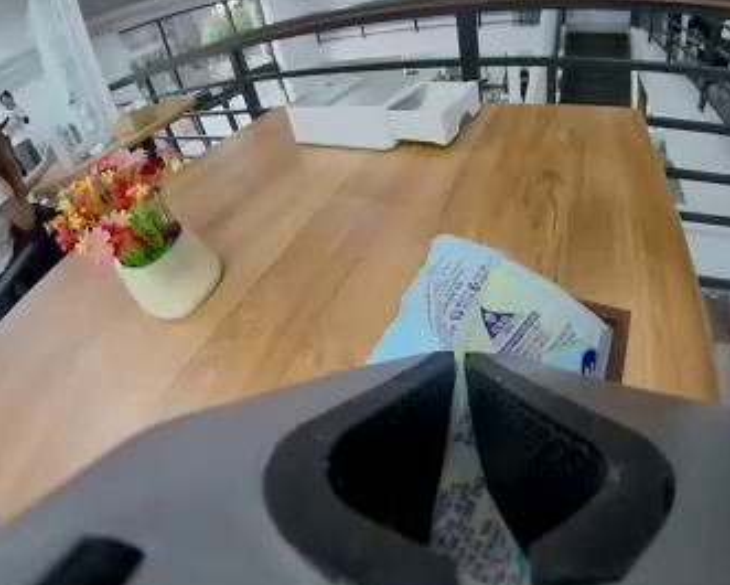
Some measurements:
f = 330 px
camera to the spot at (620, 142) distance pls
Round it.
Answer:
Roughly 36 centimetres from the viewpoint.
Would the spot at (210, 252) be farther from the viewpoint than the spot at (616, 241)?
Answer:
yes
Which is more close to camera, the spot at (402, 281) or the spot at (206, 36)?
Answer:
That would be the spot at (402, 281).
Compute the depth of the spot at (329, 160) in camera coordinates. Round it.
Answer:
Somewhere near 55 centimetres.
